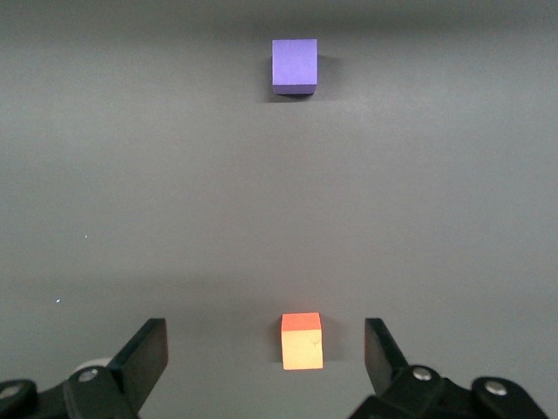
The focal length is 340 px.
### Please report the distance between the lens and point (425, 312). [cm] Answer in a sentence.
Seen from the camera, point (425, 312) lies at a depth of 55.6 cm.

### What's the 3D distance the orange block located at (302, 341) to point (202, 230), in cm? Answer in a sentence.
The actual distance between the orange block located at (302, 341) and point (202, 230) is close to 23.6 cm.

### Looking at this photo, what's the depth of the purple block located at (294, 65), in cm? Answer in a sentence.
Along the camera's viewing axis, the purple block located at (294, 65) is 46.4 cm out.

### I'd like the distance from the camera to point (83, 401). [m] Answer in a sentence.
Measured from the camera, point (83, 401) is 0.094 m away.

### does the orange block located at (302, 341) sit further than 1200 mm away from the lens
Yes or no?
No.

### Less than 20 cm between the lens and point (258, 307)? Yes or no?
No.

